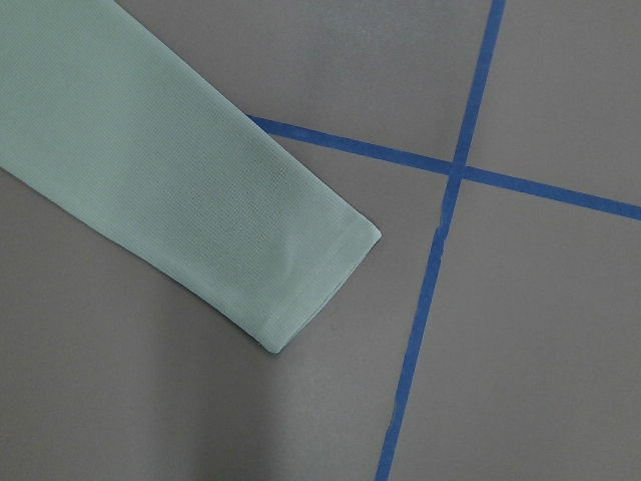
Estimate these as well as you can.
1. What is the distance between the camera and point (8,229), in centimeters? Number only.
35.0
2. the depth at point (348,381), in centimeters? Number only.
35.9
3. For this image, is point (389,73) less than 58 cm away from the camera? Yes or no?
Yes.
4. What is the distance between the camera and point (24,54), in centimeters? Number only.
34.5
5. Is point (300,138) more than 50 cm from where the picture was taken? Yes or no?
No.
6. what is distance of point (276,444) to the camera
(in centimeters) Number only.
35.8
